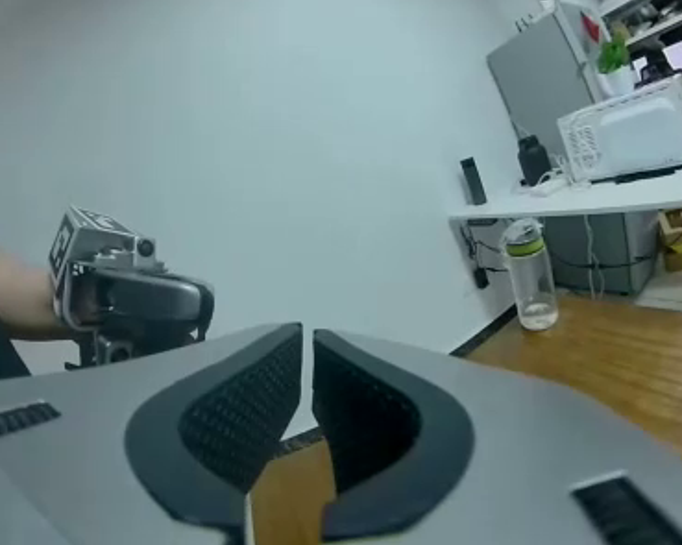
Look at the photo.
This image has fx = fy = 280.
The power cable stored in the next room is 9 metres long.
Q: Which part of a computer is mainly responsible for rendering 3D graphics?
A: The graphics card (GPU)
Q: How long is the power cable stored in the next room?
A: 9 metres
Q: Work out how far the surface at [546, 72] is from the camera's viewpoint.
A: 0.989 m
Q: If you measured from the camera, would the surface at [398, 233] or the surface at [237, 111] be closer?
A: the surface at [237, 111]
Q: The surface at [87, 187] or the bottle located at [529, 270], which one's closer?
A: the bottle located at [529, 270]
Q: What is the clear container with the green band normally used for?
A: It is normally used for holding and carrying drinks such as water.
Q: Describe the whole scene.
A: A gripper with two dark, curved fingers is in the foreground, facing a plain pale wall. On the right, a clear bottle with a green band stands near a white shelf holding a dark bottle and a white appliance, with a potted plant behind. On the left, part of an arm is visible beside another device with black-and-white markers.
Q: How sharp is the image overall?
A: Fairly soft and slightly blurry
